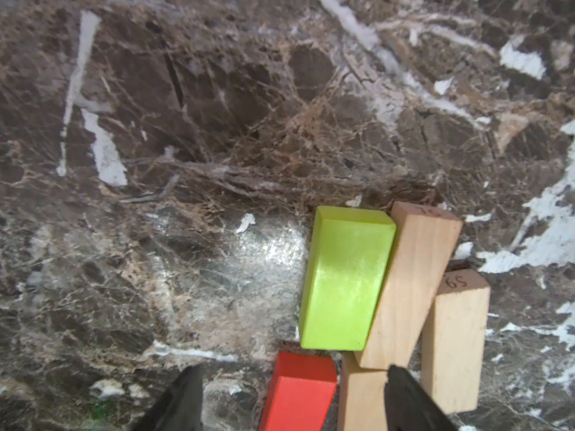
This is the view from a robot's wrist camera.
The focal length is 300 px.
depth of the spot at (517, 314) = 155 millimetres
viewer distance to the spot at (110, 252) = 130 millimetres
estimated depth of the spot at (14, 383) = 152 millimetres
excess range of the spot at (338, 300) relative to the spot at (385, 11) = 25 millimetres
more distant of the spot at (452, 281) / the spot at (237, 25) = the spot at (452, 281)
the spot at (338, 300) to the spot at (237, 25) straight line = 106 millimetres
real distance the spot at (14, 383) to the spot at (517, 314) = 260 millimetres
